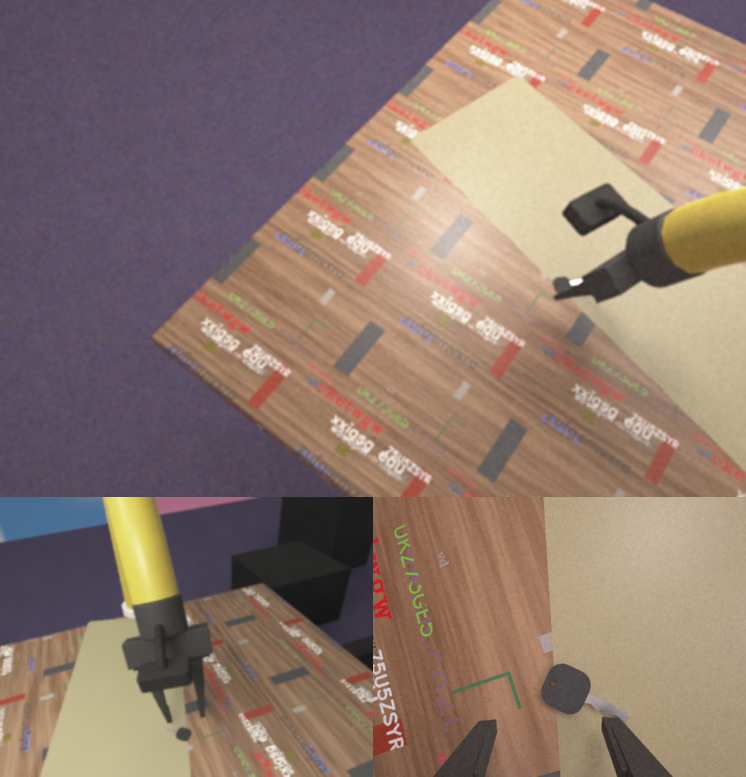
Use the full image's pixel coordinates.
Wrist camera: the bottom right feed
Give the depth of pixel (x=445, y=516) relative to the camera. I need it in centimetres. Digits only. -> 15.1
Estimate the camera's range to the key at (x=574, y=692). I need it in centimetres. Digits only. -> 13.1
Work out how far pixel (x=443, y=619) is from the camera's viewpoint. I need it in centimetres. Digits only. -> 14.5
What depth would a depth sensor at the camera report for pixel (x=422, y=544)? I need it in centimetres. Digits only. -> 15.1
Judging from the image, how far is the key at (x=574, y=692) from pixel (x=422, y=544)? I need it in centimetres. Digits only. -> 12.7
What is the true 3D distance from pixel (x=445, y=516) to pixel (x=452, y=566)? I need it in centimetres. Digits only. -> 3.2
